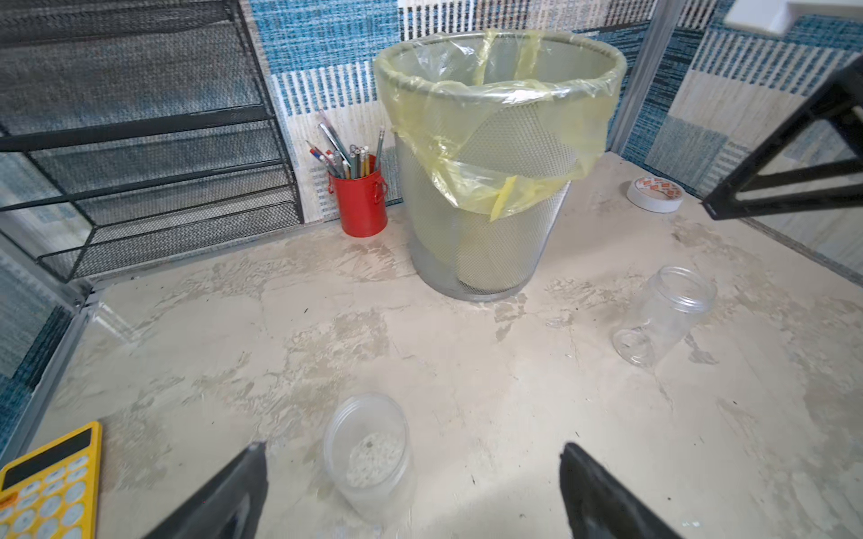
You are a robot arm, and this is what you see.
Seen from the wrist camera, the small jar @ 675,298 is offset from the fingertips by 26.9 cm to the right.
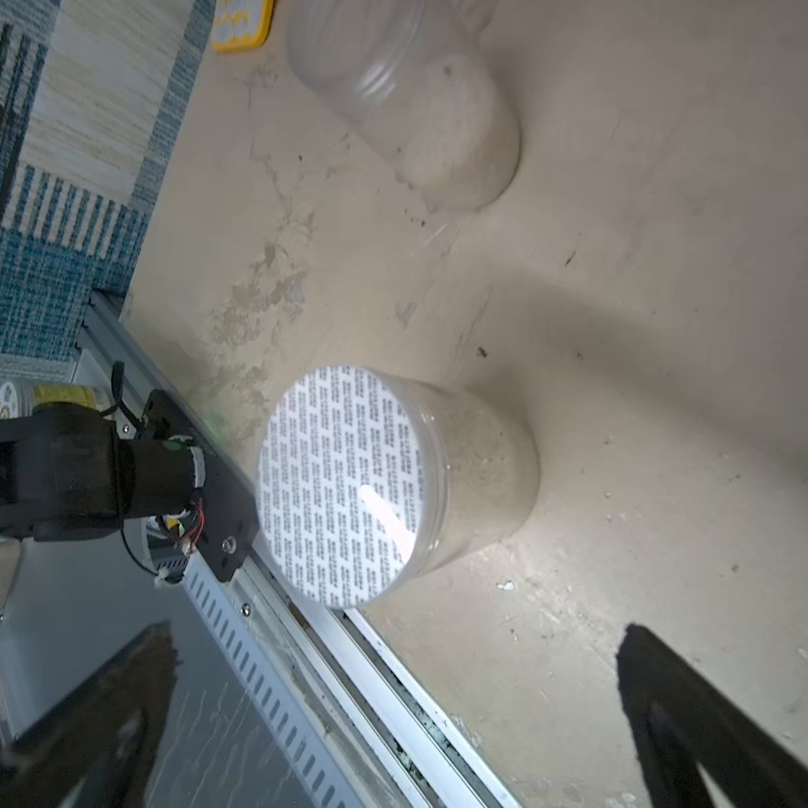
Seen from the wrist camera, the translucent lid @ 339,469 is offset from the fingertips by 2.2 cm to the left.
